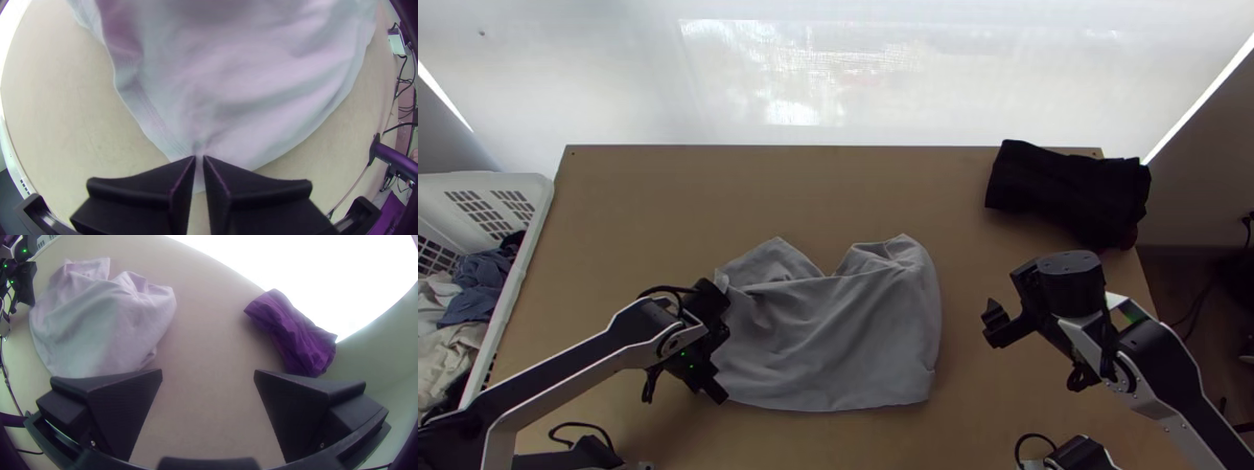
The spot at pixel (113, 217) and the pale t-shirt @ (261, 87) differ in depth, and the closer of them is the spot at pixel (113, 217).
The straight-line distance between the pale t-shirt @ (261, 87) and the spot at pixel (144, 72) is eighty-seven millimetres.
The depth of the spot at pixel (176, 135) is one hundred twelve millimetres.
Between the spot at pixel (113, 217) and the spot at pixel (176, 135), the distance is eighty-two millimetres.
The spot at pixel (164, 120) sits one hundred eleven millimetres from the camera.
The spot at pixel (108, 114) is at a depth of one hundred thirteen millimetres.
